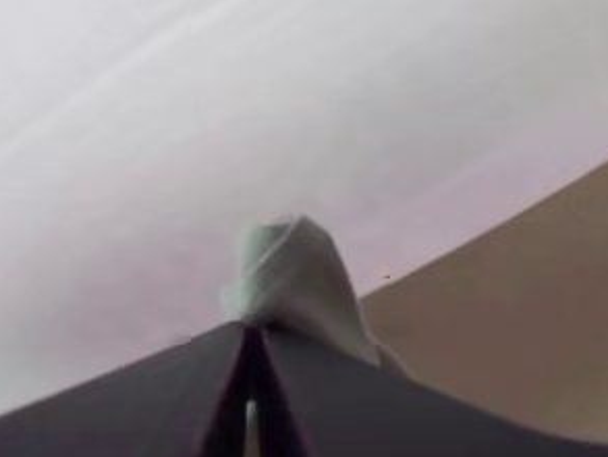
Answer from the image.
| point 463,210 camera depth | 500 millimetres |
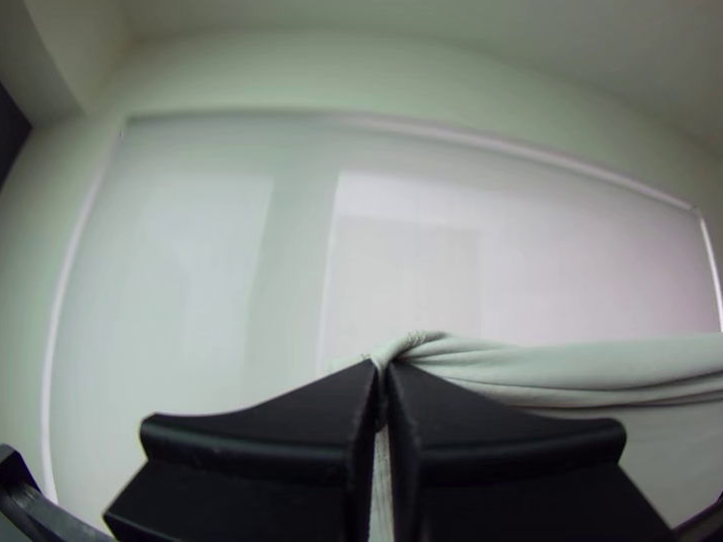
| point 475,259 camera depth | 652 millimetres |
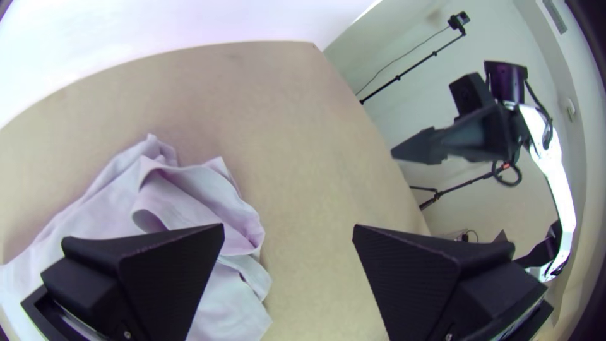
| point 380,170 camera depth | 500 millimetres |
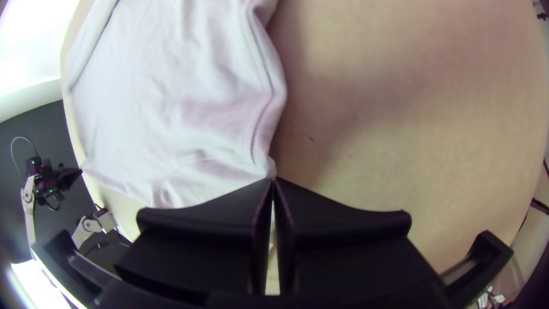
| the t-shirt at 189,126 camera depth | 156 millimetres |
